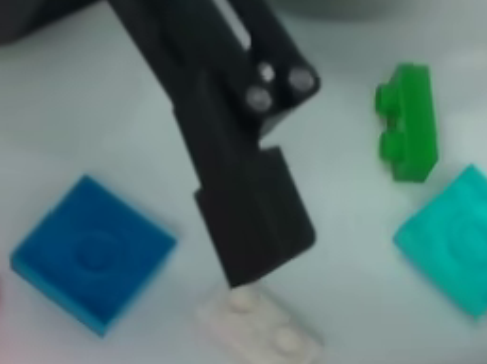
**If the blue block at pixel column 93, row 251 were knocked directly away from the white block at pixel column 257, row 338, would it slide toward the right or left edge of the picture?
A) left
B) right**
A) left

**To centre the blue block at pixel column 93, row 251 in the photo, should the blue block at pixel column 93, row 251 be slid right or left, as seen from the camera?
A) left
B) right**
B) right

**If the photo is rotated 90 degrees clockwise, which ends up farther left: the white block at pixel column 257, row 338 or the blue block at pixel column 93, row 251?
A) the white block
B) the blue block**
A) the white block

